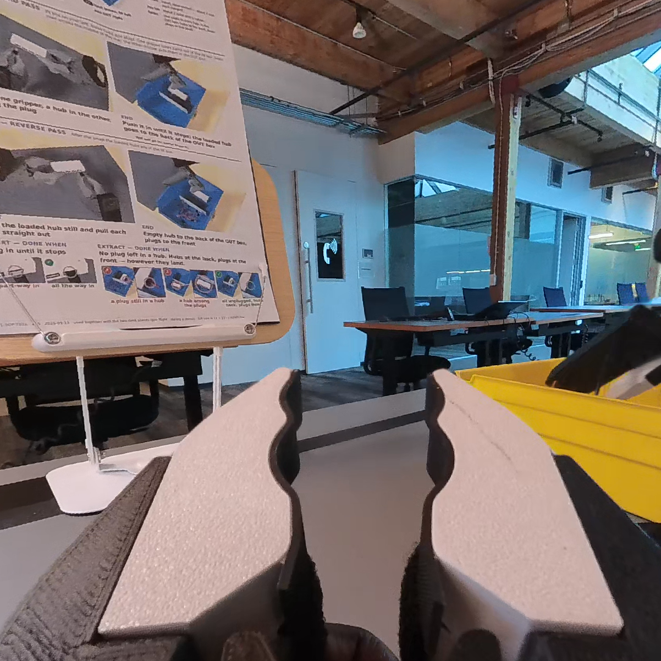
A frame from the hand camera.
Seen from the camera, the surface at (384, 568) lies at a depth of 11 inches.
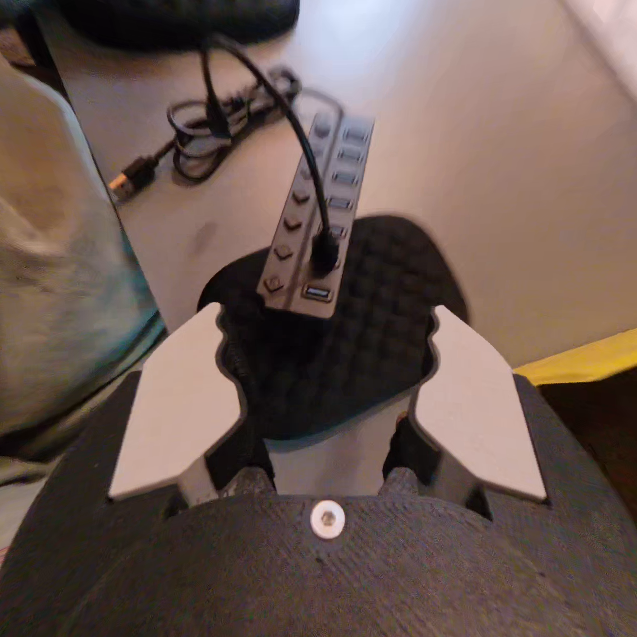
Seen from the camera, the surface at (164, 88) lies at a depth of 9 inches.
